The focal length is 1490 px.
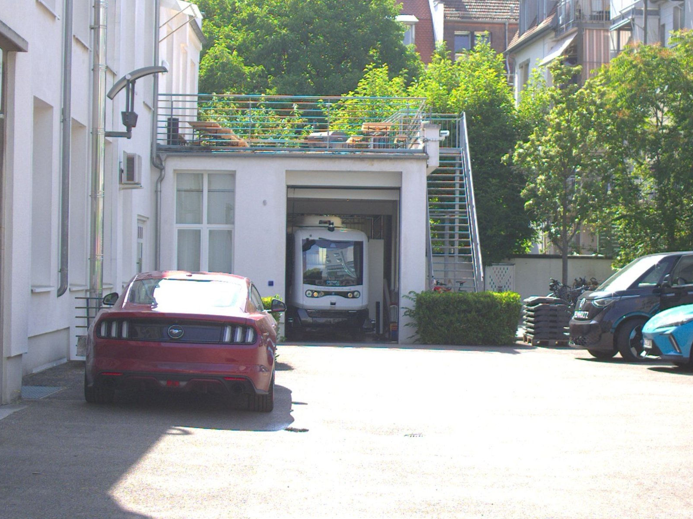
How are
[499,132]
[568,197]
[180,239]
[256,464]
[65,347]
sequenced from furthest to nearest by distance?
[499,132], [568,197], [180,239], [65,347], [256,464]

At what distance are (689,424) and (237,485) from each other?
627 centimetres

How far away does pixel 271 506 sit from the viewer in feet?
30.3

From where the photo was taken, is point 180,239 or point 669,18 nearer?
point 180,239

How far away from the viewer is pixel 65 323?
19.9 metres

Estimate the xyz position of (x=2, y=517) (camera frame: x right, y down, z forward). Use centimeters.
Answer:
(-196, 146, 844)

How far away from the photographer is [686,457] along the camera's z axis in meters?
12.1

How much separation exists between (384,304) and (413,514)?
26898 millimetres

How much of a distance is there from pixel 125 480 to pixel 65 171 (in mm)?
10357

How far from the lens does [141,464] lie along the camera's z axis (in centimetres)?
1081

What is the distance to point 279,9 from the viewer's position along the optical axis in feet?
201

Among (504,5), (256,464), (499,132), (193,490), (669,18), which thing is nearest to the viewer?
(193,490)

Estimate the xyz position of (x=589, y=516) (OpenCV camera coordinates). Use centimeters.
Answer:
(149, 156, 913)

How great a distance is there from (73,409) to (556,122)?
102ft

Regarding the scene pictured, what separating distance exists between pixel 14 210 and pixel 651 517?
294 inches

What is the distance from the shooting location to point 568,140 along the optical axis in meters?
37.6

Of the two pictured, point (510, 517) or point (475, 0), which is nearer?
point (510, 517)

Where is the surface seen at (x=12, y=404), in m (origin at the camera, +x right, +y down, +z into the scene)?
(-3.23, 1.40, 14.37)

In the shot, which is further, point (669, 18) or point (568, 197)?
point (669, 18)

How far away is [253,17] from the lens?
6348 centimetres

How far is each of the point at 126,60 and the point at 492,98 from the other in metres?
19.1

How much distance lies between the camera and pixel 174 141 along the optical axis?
34.3 metres

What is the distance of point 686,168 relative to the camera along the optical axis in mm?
37288
